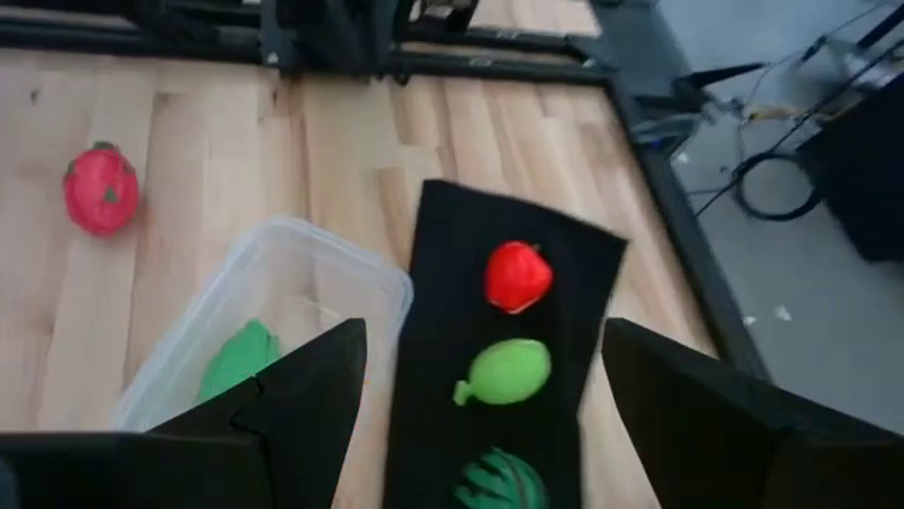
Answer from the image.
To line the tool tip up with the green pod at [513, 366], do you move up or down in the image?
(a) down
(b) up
(a) down
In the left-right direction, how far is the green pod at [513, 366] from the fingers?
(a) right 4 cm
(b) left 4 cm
(a) right 4 cm
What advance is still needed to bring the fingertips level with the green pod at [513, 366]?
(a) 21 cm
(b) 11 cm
(a) 21 cm
